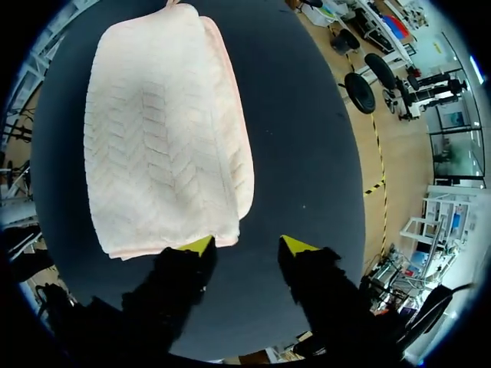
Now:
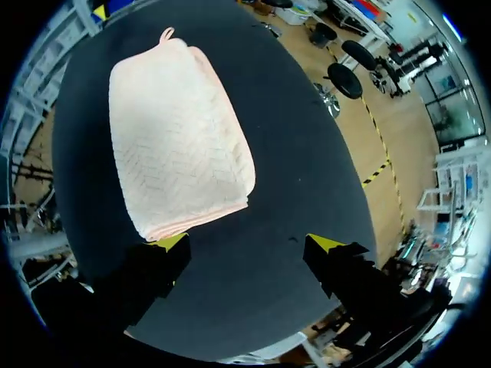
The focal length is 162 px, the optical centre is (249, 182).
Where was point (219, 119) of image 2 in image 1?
[220, 114]
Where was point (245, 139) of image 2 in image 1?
[249, 145]
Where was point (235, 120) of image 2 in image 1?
[241, 118]
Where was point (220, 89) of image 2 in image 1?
[229, 73]
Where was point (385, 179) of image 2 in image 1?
[376, 199]
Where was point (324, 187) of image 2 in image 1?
[329, 218]
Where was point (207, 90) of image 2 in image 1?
[211, 72]
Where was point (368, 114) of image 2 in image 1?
[374, 131]
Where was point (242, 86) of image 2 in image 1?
[258, 75]
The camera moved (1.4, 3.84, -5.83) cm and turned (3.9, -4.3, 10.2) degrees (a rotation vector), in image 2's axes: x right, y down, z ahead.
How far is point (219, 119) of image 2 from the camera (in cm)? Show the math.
In image 1: (220, 114)
Lens distortion: too large to triangulate
Estimated depth ≈ 24.6 cm
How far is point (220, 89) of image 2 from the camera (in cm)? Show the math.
In image 1: (229, 73)
Lens distortion: too large to triangulate
Estimated depth ≈ 24.8 cm
